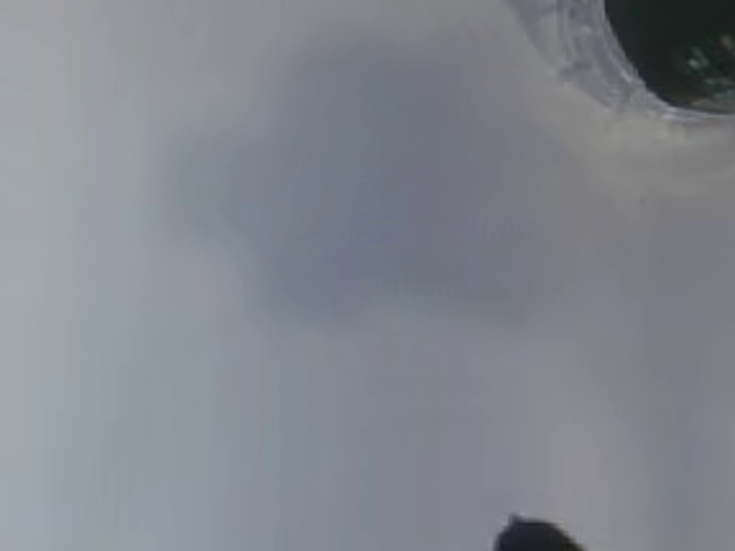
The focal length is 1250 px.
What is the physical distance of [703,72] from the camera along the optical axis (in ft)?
0.873

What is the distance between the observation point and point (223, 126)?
0.282m

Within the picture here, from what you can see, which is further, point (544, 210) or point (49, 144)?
point (544, 210)

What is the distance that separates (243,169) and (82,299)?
0.047 meters

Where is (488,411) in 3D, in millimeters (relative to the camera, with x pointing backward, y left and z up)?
(-300, -28, -32)

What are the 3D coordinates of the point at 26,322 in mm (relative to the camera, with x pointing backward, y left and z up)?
(-268, 74, -10)

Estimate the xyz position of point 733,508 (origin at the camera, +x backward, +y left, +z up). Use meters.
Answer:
(-0.318, -0.087, -0.056)

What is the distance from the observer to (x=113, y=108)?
0.901ft

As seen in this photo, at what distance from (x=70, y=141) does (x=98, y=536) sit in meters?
0.088

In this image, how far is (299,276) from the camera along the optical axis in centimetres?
28.7

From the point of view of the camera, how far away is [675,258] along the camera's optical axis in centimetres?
31.5

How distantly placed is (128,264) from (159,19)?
0.055 m

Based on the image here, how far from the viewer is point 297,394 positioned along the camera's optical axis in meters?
0.286

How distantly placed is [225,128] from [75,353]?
6.1cm

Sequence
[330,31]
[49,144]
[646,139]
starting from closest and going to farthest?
[49,144] → [330,31] → [646,139]

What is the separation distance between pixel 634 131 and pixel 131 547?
0.504 ft

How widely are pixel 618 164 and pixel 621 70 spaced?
0.098 ft

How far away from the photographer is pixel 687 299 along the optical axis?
0.315m

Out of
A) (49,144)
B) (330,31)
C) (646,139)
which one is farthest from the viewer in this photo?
(646,139)

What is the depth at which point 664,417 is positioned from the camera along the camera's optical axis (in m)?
0.313

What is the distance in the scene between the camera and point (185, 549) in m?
0.277

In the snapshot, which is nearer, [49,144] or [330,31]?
[49,144]
